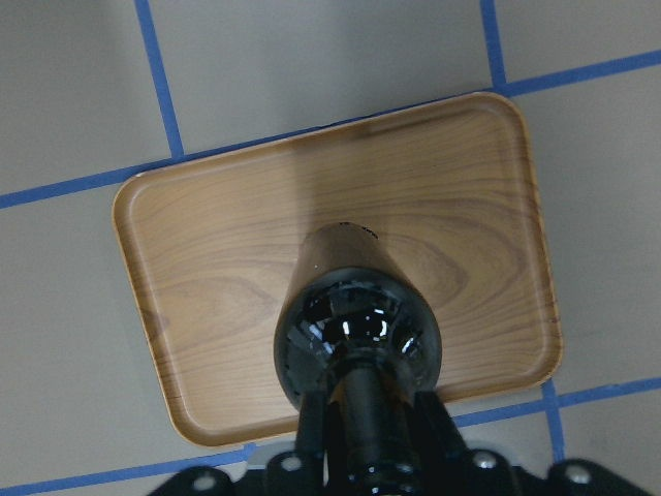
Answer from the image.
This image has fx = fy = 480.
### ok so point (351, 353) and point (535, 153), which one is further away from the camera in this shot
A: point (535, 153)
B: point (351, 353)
A

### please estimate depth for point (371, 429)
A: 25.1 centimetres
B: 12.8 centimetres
B

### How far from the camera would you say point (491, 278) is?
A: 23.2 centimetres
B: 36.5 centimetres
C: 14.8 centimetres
B

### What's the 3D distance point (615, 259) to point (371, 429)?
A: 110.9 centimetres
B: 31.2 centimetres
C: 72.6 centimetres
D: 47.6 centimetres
B

